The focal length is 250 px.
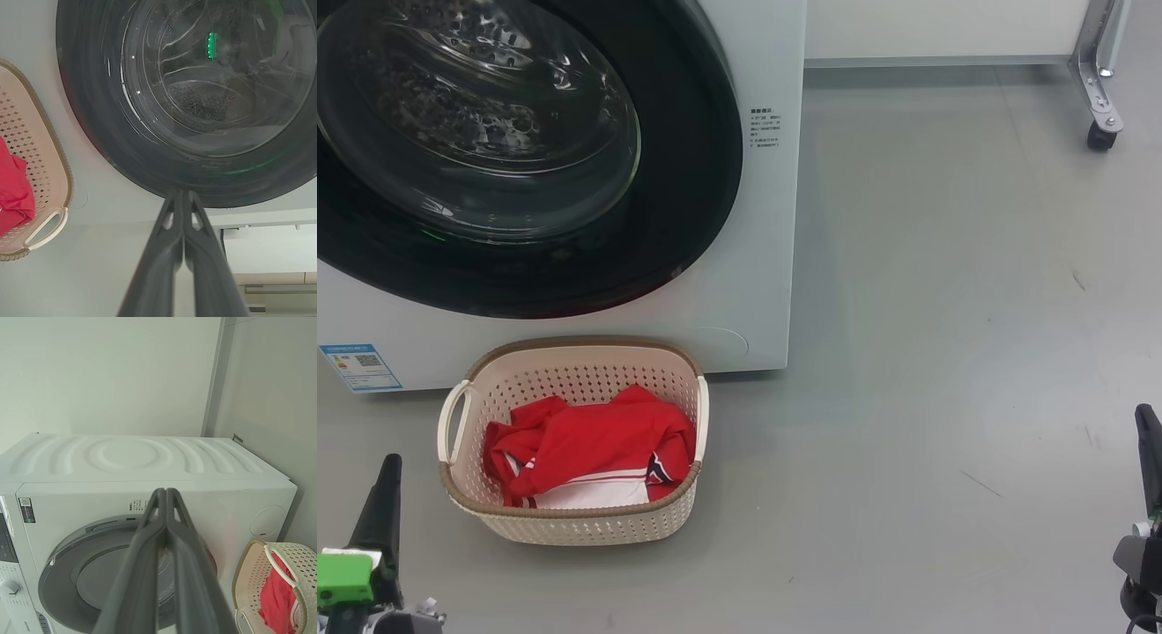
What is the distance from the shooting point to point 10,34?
41.9 centimetres

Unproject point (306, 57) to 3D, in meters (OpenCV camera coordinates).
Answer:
(0.234, -0.159, 0.379)

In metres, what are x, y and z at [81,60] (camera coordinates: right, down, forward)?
(-0.117, -0.151, 0.404)

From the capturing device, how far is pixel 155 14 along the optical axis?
407 mm

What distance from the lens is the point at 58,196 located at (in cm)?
49.6

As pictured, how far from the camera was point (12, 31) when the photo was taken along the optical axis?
1.364 feet

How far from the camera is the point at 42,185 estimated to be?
0.503m

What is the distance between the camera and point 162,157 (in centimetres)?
47.6

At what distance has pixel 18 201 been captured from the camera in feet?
1.421

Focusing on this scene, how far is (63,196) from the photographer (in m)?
0.496

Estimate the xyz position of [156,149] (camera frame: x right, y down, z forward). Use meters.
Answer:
(-0.001, -0.015, 0.475)

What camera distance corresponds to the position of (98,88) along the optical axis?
43.4cm
